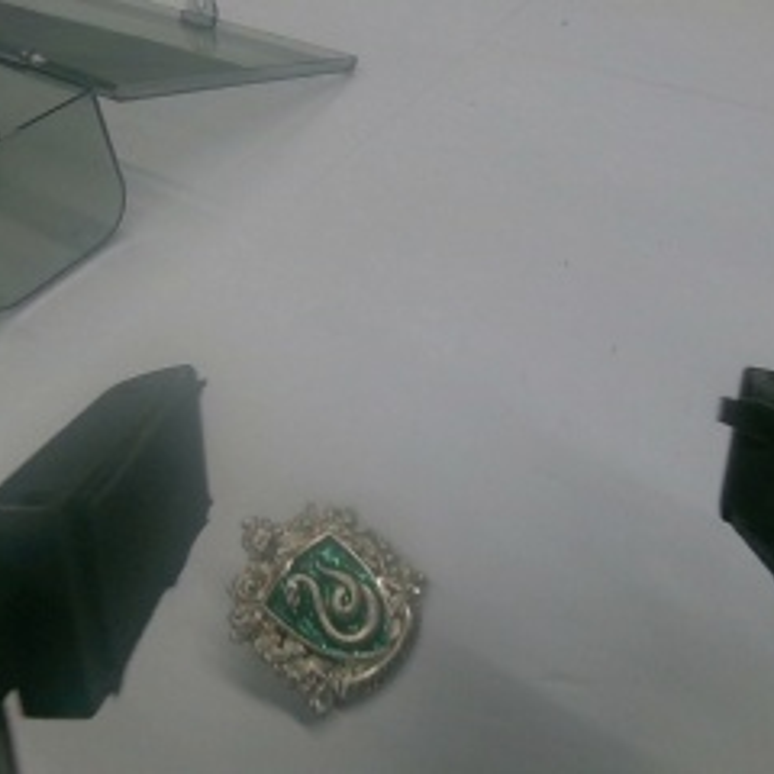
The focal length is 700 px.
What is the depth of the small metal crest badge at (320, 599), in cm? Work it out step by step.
Actual size ~ 3.9 cm
Edges: (242, 527), (392, 665)
Size in pixels = sqrt((392 - 242)**2 + (665 - 527)**2) = 204 px
Depth = focal length * actual size / size in pixels = 700 * 3.9 / 204 = 13.4 cm
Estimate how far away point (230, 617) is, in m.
0.130
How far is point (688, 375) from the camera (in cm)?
18.2
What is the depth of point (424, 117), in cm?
26.7
